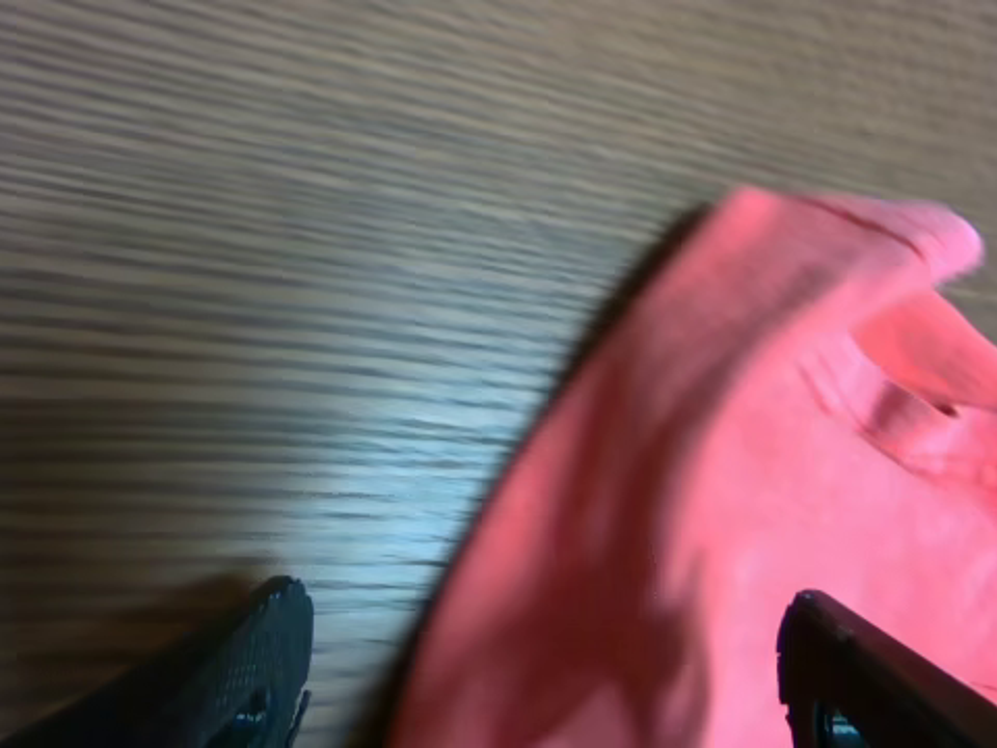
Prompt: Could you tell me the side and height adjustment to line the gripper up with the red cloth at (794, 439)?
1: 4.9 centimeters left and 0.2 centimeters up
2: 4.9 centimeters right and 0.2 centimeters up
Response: 2

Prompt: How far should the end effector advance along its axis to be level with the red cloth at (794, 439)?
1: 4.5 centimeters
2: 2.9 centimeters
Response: 1

